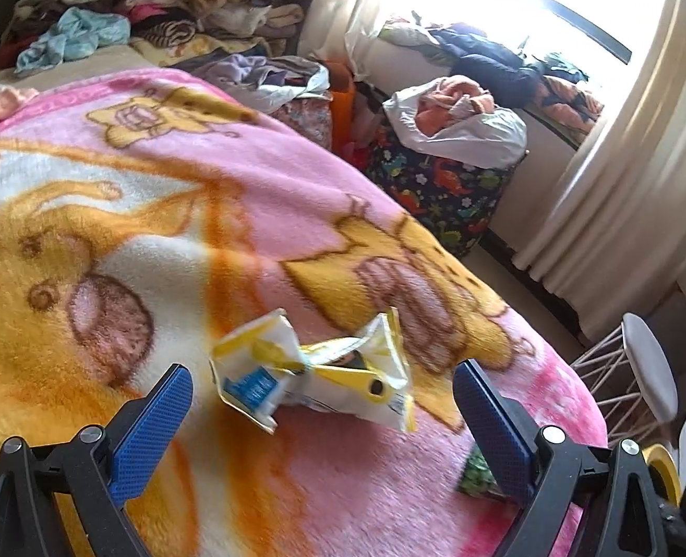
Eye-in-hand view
* **distance from camera to the spot at pixel 266,38:** 46.4 inches
* **the crumpled yellow-and-white wrapper seen at 313,376 z distance from camera:** 5.3 inches
* **the blanket seen at 57,273 depth estimate:** 5.5 inches
